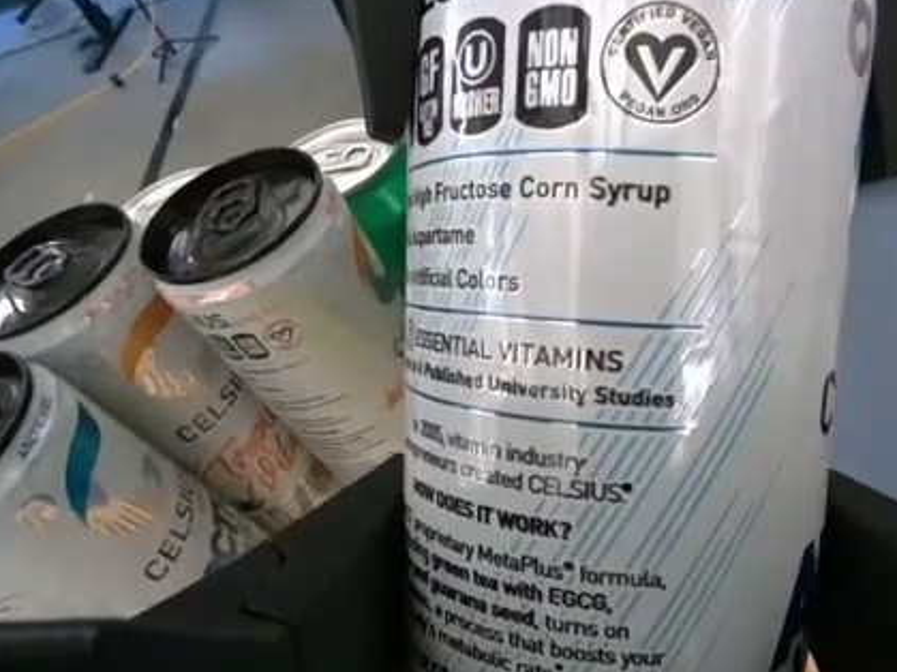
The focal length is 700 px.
**Question:** After mirroring the image left-to-right, would the white can at (641, 101) sit to the left or right of the silver can at (61, 304)?
**Answer:** left

**Question:** Does the right half of the photo contain more or less of the silver can at (61, 304) than the left half?
**Answer:** less

**Question:** Suppose the black lid at (54, 262) is pushed on its left side, camera view. Does it slide toward the white can at (641, 101)?
**Answer:** yes

**Question:** Flicking between left and right images of a stereo camera here, which would appear to jump less: the black lid at (54, 262) or the white can at (641, 101)?
**Answer:** the black lid

